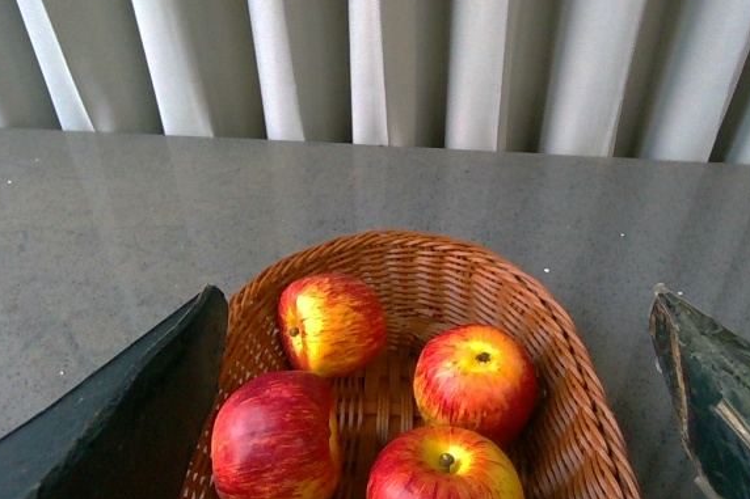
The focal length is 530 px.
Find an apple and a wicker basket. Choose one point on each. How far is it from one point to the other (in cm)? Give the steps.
Apple: pixel (274, 453), depth ≈ 23.5 cm
Wicker basket: pixel (437, 283), depth ≈ 39.7 cm
Difference in the image plane ≈ 10.2 cm
Depth difference = 39.7 - 23.5 = 16.2 cm
Straight-line distance = √(difference in the image plane² + depth difference²) = √(10.2² + 16.2²) = 19.1 cm
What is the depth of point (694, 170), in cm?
63.8
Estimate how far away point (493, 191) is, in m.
0.595
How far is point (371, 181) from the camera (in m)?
0.616
